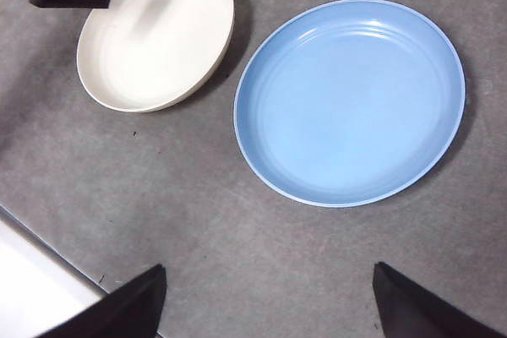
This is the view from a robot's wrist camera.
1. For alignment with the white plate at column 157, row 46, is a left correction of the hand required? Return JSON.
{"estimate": true}
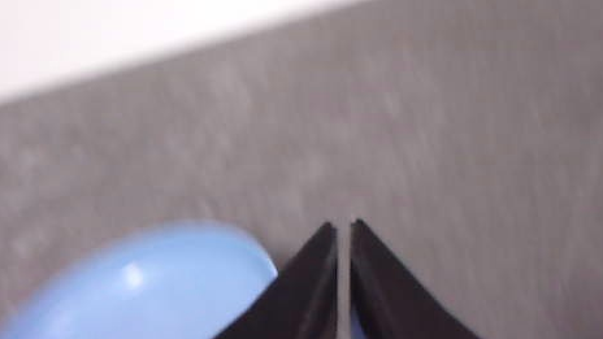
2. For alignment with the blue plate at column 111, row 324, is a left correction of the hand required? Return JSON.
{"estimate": true}
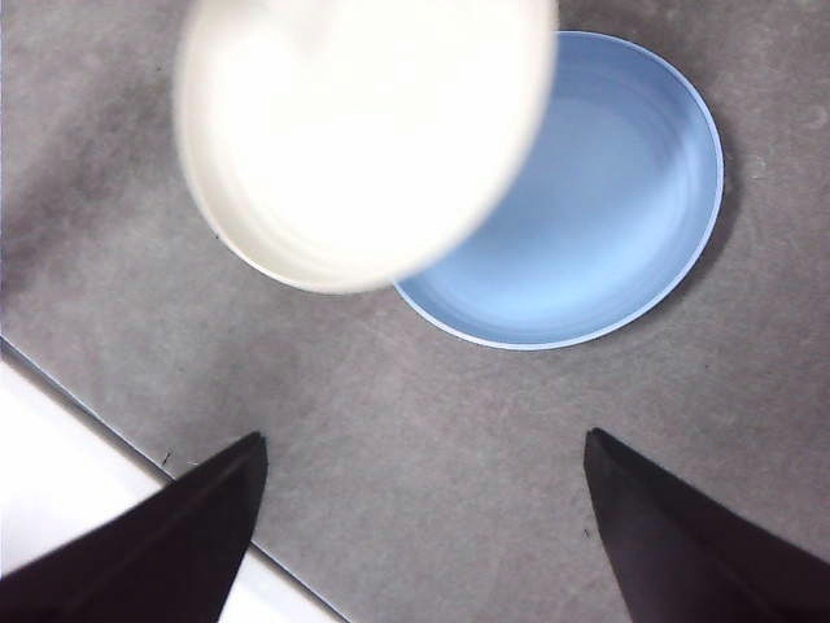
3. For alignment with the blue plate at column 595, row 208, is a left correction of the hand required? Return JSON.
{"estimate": false}
